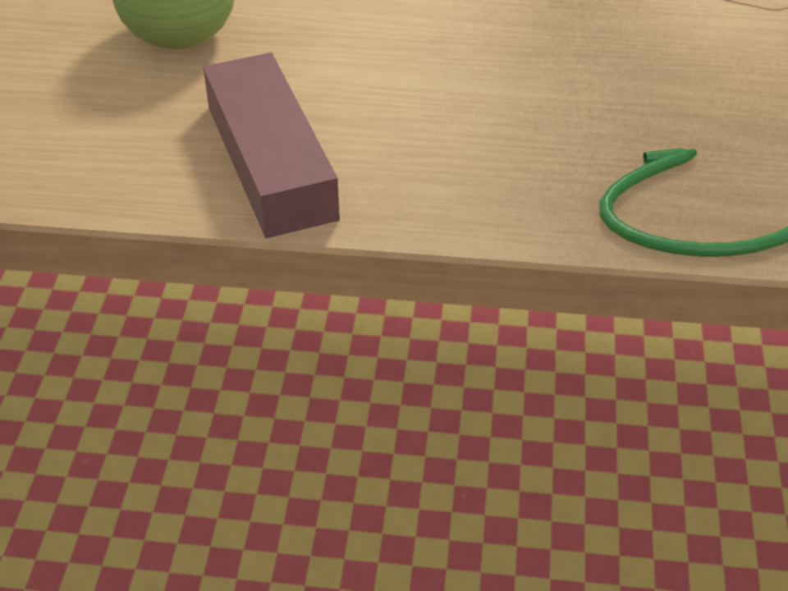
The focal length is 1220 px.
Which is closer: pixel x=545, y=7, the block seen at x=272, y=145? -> The block seen at x=272, y=145.
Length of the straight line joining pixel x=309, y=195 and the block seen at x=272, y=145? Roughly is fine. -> About 0.03 metres.
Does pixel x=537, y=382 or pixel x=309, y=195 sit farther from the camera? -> Pixel x=537, y=382.
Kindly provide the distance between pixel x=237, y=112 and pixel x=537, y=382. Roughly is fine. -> About 0.82 metres.
